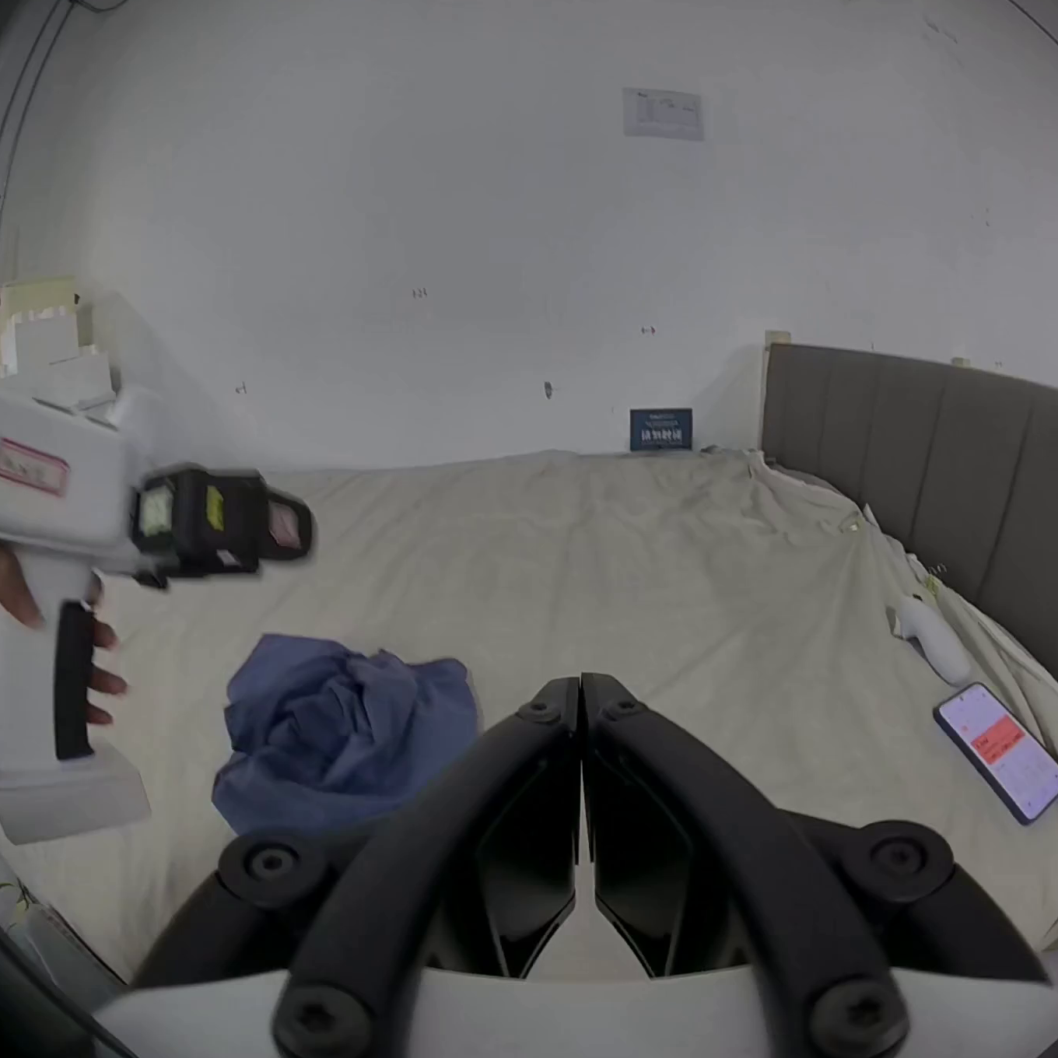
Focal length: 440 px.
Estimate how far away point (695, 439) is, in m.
1.229
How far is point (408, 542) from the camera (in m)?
0.684
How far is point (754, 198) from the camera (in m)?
1.005
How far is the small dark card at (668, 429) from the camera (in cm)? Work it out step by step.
True span ≈ 17.3 cm
Opposite edges: (631, 430), (691, 429)
Span in pixels = √((691 − 631)² + (430 − 429)²) = 60 px
Depth = focal length × true span ÷ span in pixels = 440 × 17.3 ÷ 60 = 126.9 cm
